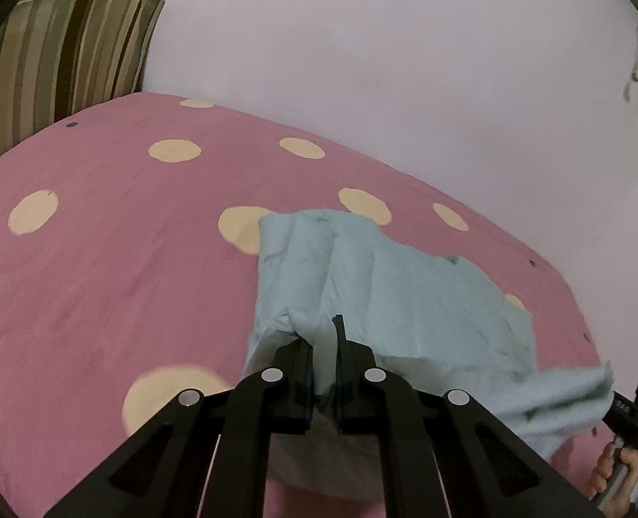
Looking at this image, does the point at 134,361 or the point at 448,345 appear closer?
the point at 134,361

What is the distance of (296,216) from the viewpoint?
0.34 meters

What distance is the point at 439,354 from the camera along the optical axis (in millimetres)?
254

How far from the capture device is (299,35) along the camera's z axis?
1.728 feet

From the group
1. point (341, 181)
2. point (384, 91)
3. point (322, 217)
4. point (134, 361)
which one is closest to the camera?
point (134, 361)

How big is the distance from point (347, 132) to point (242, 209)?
46.1 centimetres

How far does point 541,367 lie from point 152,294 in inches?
24.54

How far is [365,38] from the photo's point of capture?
50.9cm

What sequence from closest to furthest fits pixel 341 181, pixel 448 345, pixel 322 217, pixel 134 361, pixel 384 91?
pixel 134 361 < pixel 448 345 < pixel 322 217 < pixel 341 181 < pixel 384 91

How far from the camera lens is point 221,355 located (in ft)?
0.70

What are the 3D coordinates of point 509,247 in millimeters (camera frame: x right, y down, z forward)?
(569, -37, 652)

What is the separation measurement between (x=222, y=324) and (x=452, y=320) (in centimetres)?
27.2

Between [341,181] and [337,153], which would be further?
[337,153]

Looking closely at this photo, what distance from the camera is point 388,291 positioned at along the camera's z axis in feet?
0.98

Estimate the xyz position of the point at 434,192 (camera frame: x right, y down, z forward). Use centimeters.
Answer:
(31.9, -18.6, 67.7)

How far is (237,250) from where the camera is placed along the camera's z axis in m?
0.31

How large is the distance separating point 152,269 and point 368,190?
0.43 meters

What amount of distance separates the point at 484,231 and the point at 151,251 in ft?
2.48

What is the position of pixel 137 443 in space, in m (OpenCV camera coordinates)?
(-0.047, 0.046, 0.043)

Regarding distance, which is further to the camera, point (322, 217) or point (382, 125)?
point (382, 125)

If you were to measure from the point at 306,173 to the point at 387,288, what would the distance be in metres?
0.30

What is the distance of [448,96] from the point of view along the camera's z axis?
560mm

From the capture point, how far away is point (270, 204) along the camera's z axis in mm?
397
